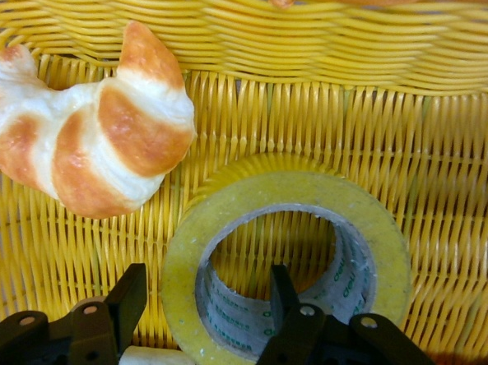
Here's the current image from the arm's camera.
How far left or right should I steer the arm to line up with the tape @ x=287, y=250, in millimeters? right by 47
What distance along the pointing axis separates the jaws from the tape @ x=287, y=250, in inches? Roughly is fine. 1
